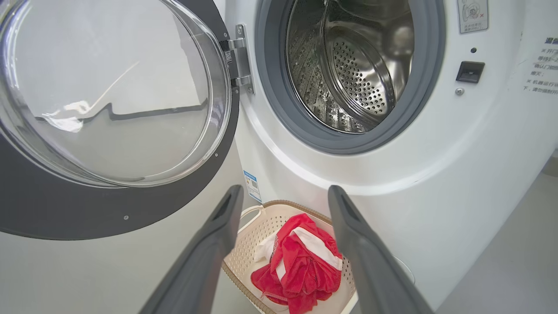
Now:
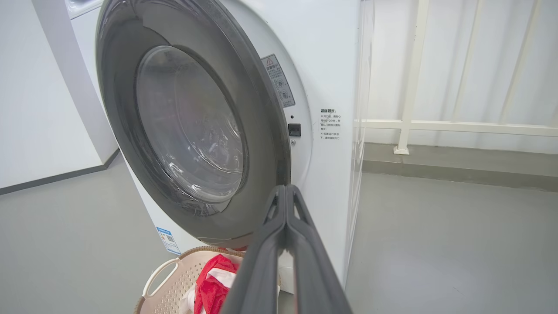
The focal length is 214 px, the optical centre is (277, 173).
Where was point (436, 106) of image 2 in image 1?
out of view
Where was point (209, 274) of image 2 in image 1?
[293, 231]
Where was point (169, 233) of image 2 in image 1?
[254, 178]
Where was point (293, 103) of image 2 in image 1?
[484, 26]
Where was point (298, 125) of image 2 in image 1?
[479, 65]
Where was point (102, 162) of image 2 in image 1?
[199, 102]
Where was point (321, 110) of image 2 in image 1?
[548, 41]
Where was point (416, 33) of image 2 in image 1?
out of view
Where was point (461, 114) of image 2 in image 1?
out of view
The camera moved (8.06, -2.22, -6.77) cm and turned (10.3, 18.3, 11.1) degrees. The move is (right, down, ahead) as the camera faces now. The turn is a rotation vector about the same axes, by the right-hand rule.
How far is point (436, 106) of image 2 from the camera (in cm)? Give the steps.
In image 1: out of view, so can't triangulate
Depth by eye: about 106.2 cm
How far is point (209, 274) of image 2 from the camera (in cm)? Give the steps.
In image 1: (293, 231)
Lens distortion: small
Without the rotation = (293, 231) rotated by (-10.3, -18.3, -11.1) degrees = (239, 279)
Shift in x = 239 - 209 = 30 px
Pixels from centre = 239 - 277 = -38 px
Depth = (focal length * move right - pixels from centre * move ahead) / shift = (214 * 8.06 - (-38) * (-6.77)) / 30 = (1724.84 - 257.26) / 30 = 1467.58 / 30 = 48.9 cm
